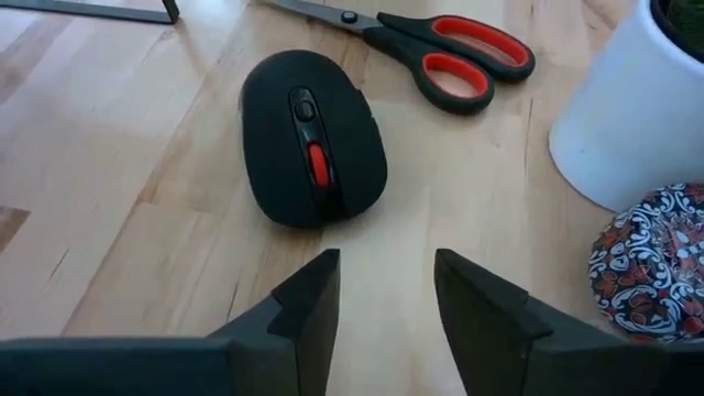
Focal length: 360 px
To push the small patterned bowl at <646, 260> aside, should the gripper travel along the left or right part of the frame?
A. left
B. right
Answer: B
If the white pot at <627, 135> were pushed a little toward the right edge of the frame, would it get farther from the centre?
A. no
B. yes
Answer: B
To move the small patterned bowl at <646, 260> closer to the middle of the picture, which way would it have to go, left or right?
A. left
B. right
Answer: A
